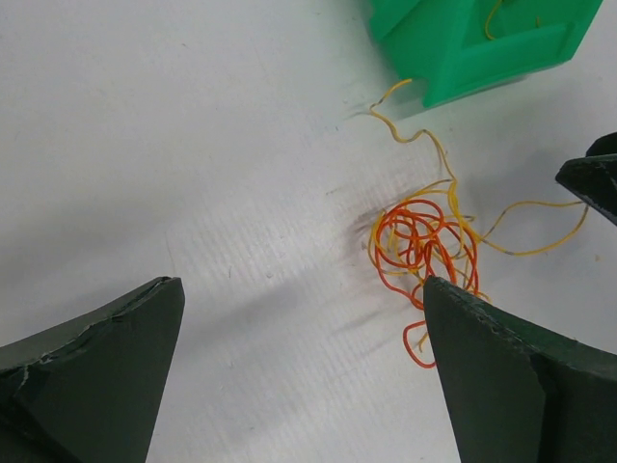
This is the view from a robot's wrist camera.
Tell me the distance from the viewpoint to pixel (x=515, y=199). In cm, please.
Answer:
28.5 centimeters
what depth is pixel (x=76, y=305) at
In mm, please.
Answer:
191 millimeters
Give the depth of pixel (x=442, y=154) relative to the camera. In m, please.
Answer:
0.268 meters
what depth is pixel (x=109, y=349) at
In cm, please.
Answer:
9.6 centimeters
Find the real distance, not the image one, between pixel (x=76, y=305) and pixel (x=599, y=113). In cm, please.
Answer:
37.8 centimeters
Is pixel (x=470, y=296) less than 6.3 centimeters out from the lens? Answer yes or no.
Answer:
No
